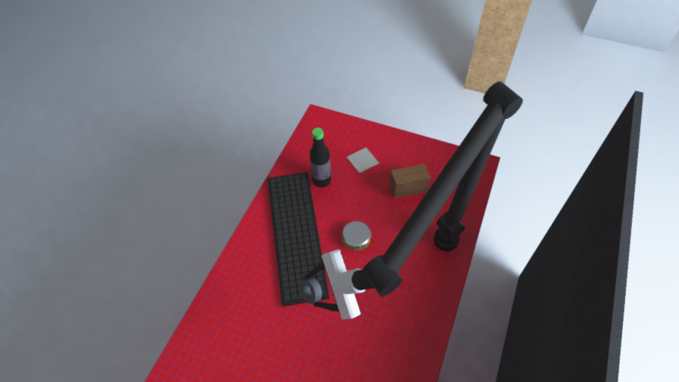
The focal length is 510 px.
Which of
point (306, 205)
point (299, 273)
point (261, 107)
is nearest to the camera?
point (299, 273)

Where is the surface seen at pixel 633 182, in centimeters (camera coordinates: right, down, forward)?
(65.9, -2.0, 113.4)

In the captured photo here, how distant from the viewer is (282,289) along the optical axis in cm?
138.9

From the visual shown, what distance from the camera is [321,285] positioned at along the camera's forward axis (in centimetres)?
139.1

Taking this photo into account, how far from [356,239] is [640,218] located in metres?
1.632

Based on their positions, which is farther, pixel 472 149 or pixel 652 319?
pixel 652 319

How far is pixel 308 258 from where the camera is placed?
144.0 cm

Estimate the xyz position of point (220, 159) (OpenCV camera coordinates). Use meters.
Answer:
(-0.617, -0.162, 2.611)

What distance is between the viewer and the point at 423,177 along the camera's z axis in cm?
151.7

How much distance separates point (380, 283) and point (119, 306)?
1.624 meters

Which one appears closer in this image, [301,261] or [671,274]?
[301,261]

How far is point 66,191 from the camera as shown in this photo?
2.516m

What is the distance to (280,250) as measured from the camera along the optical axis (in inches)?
57.31

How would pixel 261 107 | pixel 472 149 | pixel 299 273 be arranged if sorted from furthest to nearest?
pixel 261 107 > pixel 299 273 > pixel 472 149

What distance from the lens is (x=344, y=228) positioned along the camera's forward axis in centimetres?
147.2

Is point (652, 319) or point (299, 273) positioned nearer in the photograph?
point (299, 273)

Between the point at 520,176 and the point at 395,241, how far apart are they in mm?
1741

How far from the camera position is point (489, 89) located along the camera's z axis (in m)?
1.032

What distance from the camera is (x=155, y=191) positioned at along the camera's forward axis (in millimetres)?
2504

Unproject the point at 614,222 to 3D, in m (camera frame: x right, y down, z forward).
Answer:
(0.613, 0.070, 1.127)

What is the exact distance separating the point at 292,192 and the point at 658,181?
1936mm

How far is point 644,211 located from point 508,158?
0.660 meters

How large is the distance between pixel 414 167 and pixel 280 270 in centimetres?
50.7
